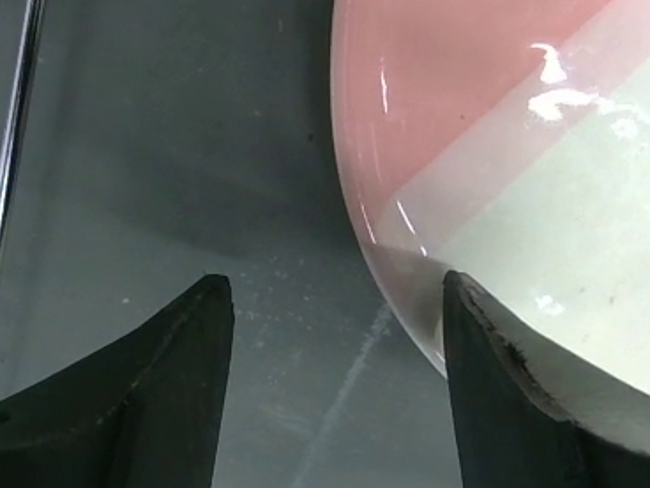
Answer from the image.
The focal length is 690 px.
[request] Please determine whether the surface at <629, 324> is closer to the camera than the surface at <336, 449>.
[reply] yes
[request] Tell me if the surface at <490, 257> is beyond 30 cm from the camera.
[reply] no
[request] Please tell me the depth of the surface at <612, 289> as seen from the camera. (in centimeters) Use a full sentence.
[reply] The surface at <612, 289> has a depth from the camera of 15.1 cm.
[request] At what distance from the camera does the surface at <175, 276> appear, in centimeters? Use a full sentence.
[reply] From the lens, the surface at <175, 276> is about 16.1 cm away.
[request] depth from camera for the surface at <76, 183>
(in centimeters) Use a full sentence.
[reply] Looking through the camera, the surface at <76, 183> is about 15.2 cm away.
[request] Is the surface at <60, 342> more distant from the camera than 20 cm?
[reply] no
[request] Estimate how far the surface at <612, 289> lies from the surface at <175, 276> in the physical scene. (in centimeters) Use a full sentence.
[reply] A straight line from the surface at <175, 276> to the surface at <612, 289> would be 9.8 cm long.
